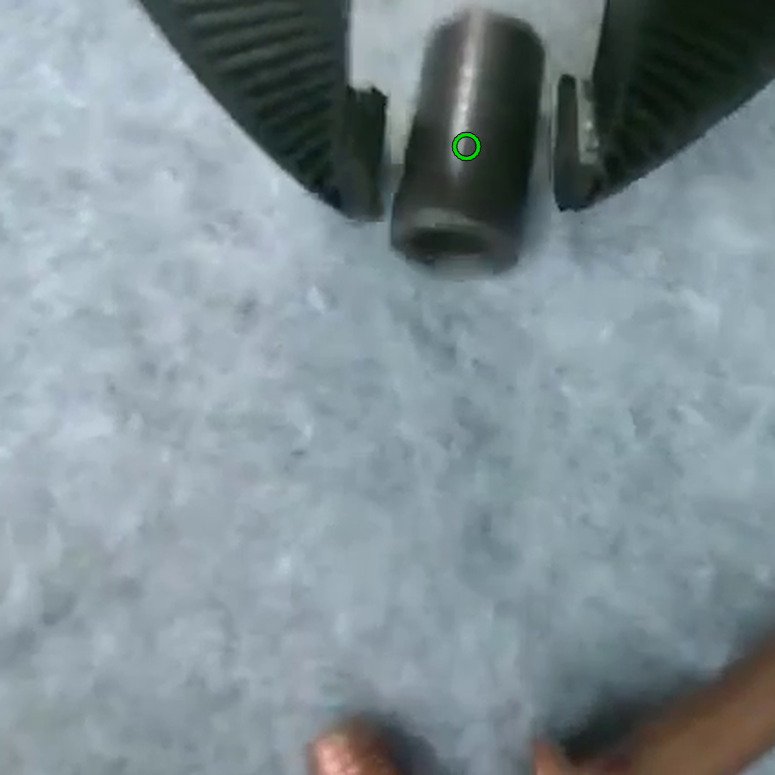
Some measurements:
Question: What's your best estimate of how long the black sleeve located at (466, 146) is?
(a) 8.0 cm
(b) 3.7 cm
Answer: (b) 3.7 cm

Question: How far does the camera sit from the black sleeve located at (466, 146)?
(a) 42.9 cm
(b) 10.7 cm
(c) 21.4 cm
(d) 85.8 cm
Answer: (b) 10.7 cm

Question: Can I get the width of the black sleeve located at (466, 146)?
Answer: 1.7 cm

